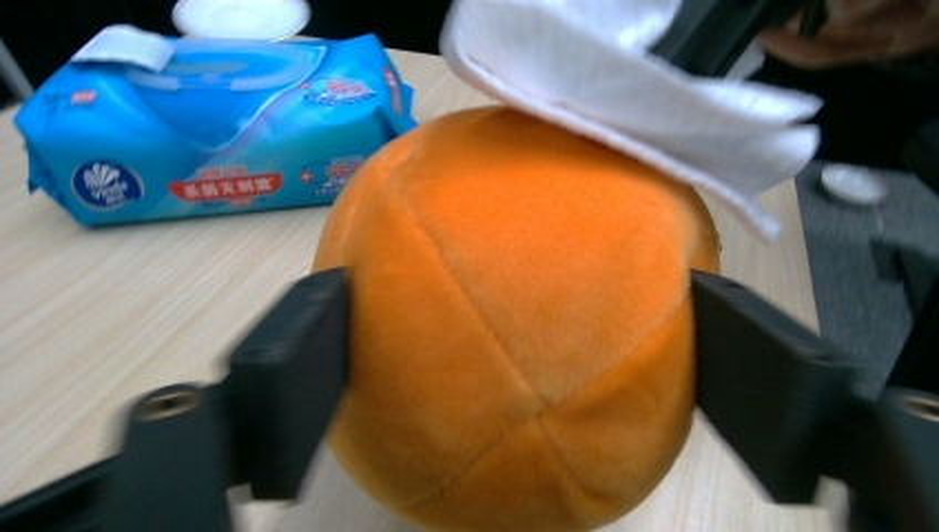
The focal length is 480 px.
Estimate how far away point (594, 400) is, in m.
0.078
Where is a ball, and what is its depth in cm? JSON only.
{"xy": [521, 333], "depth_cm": 7.9}
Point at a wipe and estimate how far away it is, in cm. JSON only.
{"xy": [643, 94], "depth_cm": 9.1}
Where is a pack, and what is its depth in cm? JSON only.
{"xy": [209, 123], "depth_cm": 25.5}
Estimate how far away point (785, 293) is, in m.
0.246
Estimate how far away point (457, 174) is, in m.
0.087
